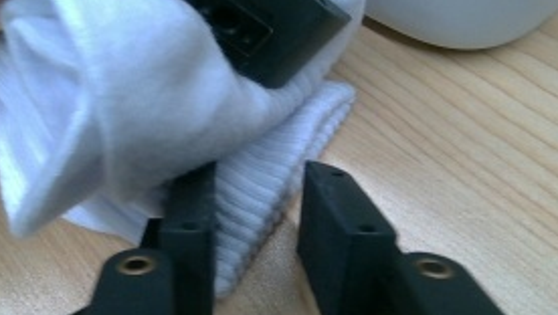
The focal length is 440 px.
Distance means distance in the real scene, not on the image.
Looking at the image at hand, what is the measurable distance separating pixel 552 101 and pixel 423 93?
36 mm

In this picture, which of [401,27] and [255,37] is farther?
[401,27]

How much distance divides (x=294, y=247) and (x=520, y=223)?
6.0cm

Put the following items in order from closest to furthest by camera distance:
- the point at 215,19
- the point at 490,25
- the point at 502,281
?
the point at 215,19, the point at 502,281, the point at 490,25

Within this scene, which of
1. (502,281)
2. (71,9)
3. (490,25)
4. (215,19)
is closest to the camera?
(71,9)

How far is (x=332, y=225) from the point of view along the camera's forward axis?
0.255ft

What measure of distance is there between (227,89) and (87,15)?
3.0cm

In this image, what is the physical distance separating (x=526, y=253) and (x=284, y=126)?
0.067 metres

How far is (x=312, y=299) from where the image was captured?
0.105 metres

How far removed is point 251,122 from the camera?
0.293ft

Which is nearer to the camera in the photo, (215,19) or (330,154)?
(215,19)

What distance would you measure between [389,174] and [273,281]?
45 millimetres

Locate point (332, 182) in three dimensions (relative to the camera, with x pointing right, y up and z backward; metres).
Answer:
(0.010, -0.005, -0.089)

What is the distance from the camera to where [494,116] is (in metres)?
0.136

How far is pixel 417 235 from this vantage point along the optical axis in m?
0.116

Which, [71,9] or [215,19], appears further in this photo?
[215,19]

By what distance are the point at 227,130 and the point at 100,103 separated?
0.088ft

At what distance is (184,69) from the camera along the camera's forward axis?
7.3cm

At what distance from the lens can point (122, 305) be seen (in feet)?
0.185

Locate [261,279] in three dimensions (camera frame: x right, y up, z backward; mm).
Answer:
(-4, -28, -101)

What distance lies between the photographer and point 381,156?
128 millimetres

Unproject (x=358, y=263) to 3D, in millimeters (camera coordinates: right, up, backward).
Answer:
(13, -17, -72)

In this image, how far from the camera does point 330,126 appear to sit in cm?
12.3
